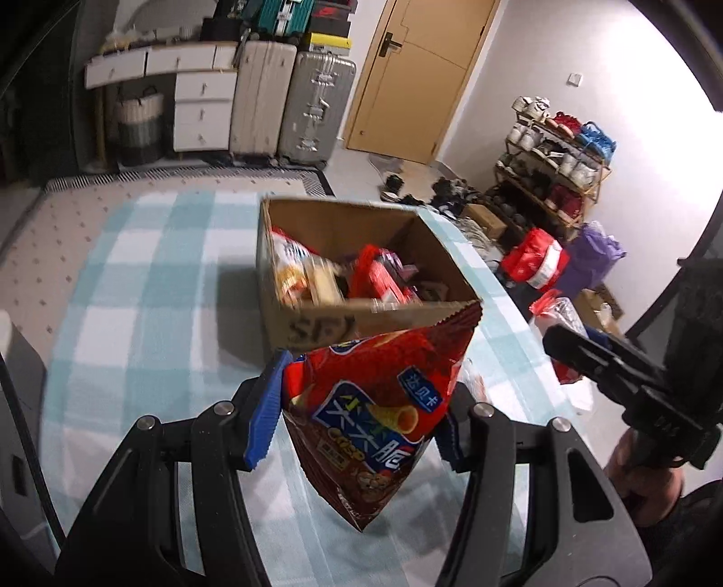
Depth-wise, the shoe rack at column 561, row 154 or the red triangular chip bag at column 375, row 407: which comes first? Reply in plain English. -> Looks like the red triangular chip bag.
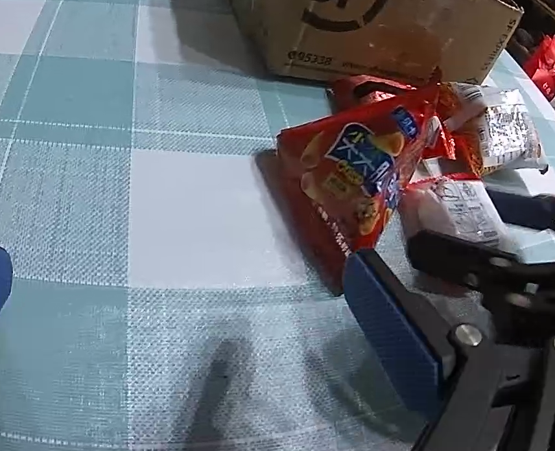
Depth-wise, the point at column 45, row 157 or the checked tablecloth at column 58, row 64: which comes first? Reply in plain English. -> Looks like the point at column 45, row 157.
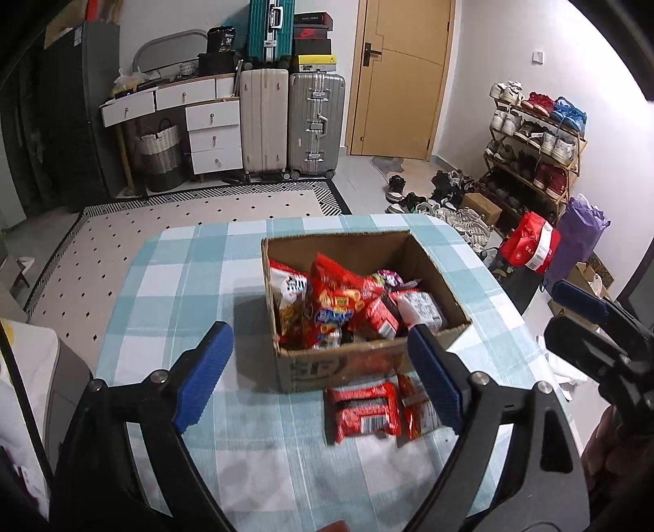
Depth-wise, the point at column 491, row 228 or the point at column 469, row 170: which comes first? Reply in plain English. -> Looks like the point at column 491, row 228.
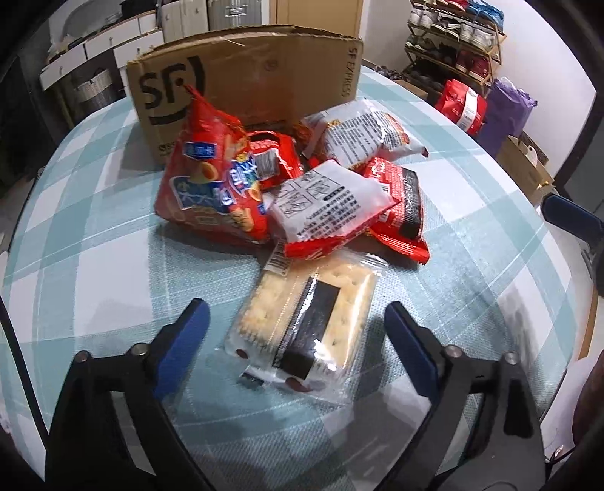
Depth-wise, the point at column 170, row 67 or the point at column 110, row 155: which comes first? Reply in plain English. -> Looks like the point at column 170, row 67.
